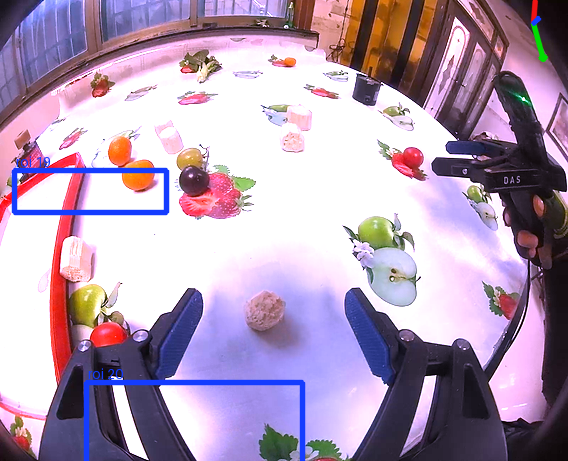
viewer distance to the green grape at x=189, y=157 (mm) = 196
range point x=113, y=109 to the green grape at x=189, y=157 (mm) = 346
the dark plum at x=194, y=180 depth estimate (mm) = 181
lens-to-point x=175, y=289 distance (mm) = 144
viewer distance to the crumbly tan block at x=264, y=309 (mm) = 127
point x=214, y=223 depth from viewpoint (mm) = 180
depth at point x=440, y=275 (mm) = 170
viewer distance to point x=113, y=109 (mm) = 320
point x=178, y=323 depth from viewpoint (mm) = 82
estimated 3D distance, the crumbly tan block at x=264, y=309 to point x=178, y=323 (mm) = 58
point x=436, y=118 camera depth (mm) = 2004
